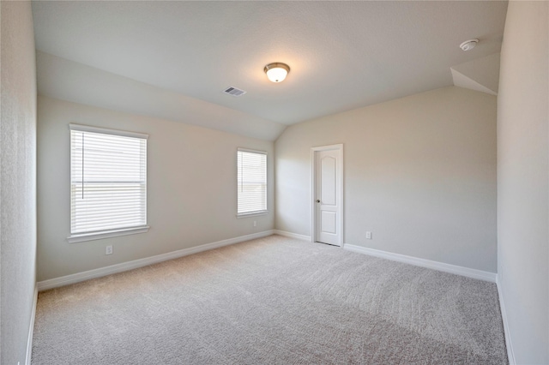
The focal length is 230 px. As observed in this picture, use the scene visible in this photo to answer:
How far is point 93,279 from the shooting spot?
3.24m

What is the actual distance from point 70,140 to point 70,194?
2.40ft

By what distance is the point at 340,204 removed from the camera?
483 centimetres

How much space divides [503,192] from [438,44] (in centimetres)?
173

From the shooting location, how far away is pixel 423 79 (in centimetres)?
329

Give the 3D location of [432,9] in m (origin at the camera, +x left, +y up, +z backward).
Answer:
(-1.39, 1.52, -2.00)

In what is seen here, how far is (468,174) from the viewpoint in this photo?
3.38 m

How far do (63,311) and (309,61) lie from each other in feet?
13.0

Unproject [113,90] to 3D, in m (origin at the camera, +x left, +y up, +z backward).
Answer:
(2.27, 1.30, -3.21)

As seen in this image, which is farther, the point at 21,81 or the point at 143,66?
the point at 143,66

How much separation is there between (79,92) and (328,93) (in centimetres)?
360

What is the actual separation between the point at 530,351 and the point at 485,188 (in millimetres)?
2764

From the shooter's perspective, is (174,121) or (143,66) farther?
(174,121)

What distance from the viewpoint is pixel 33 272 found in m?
2.36

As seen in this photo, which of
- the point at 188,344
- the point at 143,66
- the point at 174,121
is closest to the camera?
the point at 188,344

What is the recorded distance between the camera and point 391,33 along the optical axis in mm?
2303

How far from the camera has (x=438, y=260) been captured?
11.8 feet

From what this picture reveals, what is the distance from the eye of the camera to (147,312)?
8.05ft

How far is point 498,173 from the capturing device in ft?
9.67

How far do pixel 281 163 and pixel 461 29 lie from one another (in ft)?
13.6

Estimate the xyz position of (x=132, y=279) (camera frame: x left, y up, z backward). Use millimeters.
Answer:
(2025, -1389, -3246)

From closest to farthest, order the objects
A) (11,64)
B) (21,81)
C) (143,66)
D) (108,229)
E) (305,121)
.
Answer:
(11,64)
(21,81)
(143,66)
(108,229)
(305,121)

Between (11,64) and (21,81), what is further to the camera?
(21,81)
